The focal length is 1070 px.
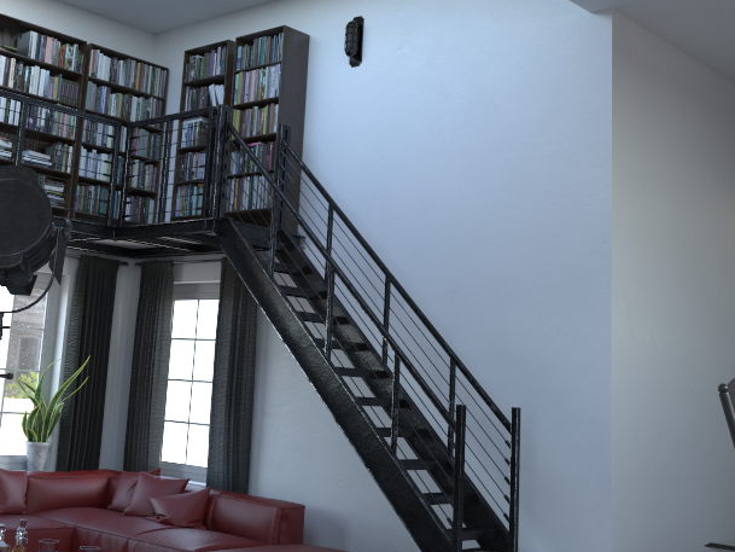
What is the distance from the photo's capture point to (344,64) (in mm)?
8096

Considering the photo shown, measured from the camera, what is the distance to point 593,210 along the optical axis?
6.62 meters

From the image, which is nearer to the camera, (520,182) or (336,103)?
(520,182)

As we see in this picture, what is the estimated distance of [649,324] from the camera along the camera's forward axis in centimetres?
686

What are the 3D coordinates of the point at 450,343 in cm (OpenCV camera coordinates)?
(55, 44, 719)

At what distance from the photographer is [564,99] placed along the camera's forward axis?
6831mm

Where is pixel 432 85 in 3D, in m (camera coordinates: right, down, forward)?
(0.46, -1.35, 7.53)

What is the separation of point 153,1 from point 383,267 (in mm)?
3355

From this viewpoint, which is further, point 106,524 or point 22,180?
point 106,524

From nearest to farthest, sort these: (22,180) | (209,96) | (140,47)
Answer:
(22,180)
(209,96)
(140,47)

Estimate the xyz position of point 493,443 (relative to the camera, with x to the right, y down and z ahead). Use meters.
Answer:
(0.78, 1.04, 6.91)

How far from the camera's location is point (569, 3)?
6881mm

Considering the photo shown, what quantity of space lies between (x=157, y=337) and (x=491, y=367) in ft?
10.6

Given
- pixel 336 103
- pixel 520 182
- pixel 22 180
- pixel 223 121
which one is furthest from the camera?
pixel 336 103

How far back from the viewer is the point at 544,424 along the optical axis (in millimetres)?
6685

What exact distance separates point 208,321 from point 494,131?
10.3 feet

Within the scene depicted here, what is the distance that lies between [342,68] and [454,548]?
3777 millimetres

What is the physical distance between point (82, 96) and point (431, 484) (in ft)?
14.1

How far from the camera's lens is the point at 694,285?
24.3 feet

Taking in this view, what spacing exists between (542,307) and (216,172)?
2.45 metres

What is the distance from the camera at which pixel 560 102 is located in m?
6.84

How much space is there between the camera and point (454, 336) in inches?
283

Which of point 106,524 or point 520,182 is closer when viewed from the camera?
point 520,182
